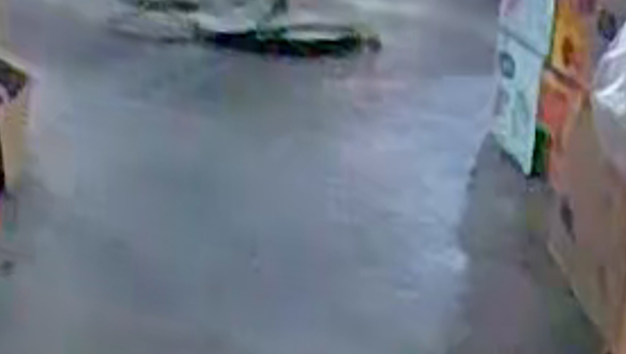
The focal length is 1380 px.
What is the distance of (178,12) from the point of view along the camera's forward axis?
9.465 ft

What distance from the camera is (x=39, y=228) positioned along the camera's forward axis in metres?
1.760

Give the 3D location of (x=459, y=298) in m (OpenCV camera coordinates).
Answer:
(0.164, 0.136, 1.540)

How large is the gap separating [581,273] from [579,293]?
0.100 feet

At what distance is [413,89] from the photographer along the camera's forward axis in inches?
97.18

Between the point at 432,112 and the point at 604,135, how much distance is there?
1.039 metres

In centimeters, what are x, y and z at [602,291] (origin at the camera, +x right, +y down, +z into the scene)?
(31.1, 12.4, 146.4)

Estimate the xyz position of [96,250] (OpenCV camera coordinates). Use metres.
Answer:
(-0.272, 0.093, 1.768)

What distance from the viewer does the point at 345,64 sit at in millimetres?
2597

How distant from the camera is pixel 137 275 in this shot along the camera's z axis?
1.745 m

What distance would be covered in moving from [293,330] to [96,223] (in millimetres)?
331

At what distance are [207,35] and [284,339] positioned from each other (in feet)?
4.316

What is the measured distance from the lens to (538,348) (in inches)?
60.51

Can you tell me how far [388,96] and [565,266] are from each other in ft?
3.190

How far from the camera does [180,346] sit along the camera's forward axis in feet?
5.401

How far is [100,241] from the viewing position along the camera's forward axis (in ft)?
5.803

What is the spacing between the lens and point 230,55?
276.0cm
